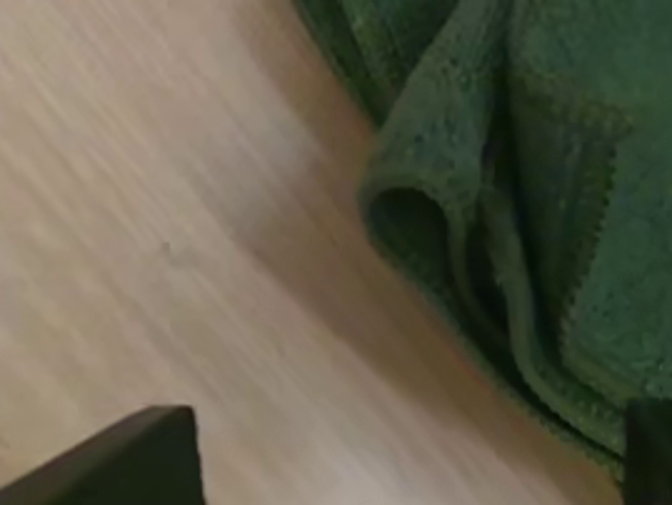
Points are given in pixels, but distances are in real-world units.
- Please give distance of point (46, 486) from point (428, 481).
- approx 13.5 cm
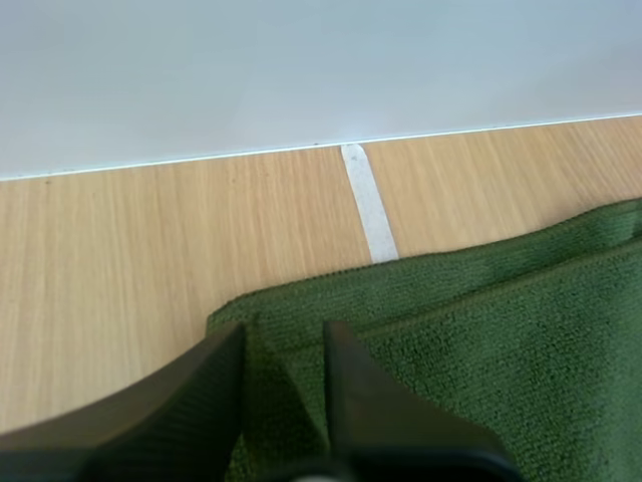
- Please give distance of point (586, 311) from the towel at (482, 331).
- approx 5.0 cm
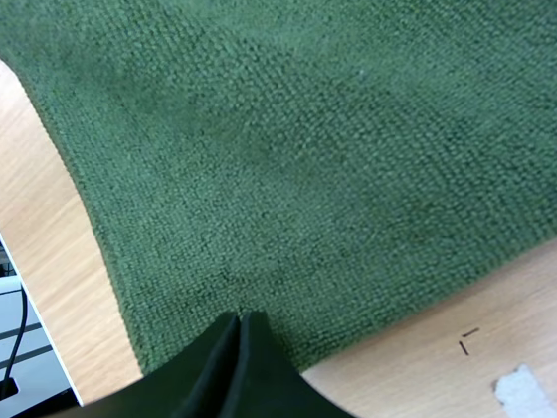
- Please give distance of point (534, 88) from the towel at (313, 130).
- approx 5.7 cm
